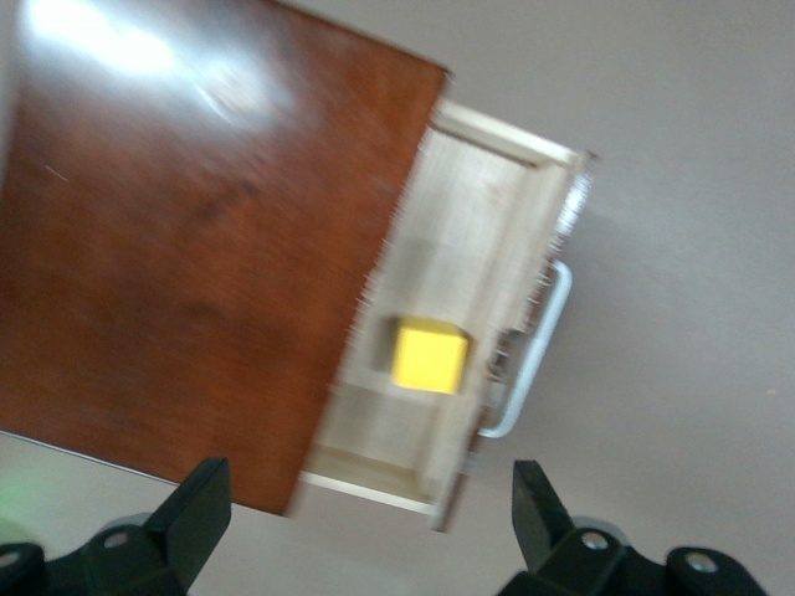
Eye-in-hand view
Input: Width of the yellow block at (431, 347) please.
Output: 57 millimetres
Input: How far off is the handle at (562, 284) from whoever took this picture?
Output: 420 millimetres
